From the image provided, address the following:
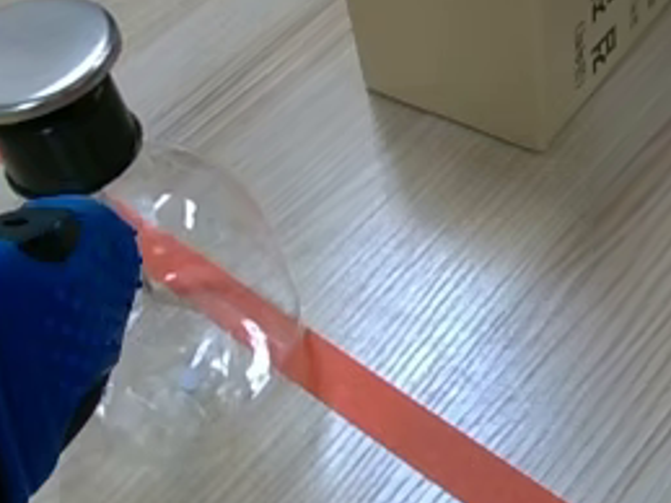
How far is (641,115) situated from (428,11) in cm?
10.1

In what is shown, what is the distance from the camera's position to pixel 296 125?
455 millimetres

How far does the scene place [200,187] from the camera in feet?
1.06

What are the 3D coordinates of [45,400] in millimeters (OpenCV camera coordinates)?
(-28, 14, 104)

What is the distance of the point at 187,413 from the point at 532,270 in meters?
0.14

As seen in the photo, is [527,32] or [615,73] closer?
[527,32]

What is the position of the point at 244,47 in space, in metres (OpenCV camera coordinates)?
(-0.043, -0.099, 0.496)

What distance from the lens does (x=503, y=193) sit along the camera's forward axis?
15.99 inches

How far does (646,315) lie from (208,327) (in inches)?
6.01

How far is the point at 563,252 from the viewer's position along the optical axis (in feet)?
1.25

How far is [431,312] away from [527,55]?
10.3cm

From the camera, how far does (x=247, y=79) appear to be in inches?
18.95

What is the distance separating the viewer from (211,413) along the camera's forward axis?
356mm

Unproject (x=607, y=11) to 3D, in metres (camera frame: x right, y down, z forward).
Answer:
(0.111, -0.098, 0.404)

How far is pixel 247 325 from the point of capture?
13.52 inches

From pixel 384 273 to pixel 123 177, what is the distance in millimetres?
129

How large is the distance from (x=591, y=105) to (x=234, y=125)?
0.521ft

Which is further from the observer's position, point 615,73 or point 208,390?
point 615,73

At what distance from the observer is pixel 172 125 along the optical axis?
47.1 centimetres

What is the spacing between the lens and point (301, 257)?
0.41 metres
